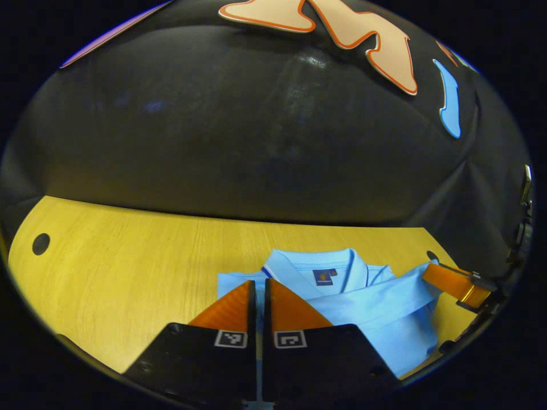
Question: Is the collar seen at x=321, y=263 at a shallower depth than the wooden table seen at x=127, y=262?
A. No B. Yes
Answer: A.

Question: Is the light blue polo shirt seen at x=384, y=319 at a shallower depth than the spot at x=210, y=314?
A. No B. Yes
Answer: A.

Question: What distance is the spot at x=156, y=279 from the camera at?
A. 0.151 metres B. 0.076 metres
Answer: A.

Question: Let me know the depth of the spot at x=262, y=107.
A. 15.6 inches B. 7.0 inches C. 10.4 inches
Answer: B.

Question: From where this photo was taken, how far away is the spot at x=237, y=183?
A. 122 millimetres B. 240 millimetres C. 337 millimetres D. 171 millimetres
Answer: B.

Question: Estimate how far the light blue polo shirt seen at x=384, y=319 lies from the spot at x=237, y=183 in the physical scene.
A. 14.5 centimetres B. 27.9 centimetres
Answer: B.

